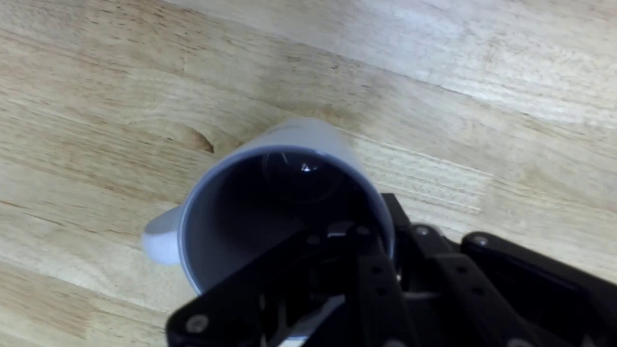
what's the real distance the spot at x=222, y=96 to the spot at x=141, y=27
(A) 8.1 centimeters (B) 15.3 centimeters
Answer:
A
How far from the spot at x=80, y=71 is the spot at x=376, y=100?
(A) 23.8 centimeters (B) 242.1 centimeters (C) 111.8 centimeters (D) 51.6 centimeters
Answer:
A
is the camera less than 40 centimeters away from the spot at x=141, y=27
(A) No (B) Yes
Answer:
B
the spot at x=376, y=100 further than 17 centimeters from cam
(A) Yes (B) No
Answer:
A
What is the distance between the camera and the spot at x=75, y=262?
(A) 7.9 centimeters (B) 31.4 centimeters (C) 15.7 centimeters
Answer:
B
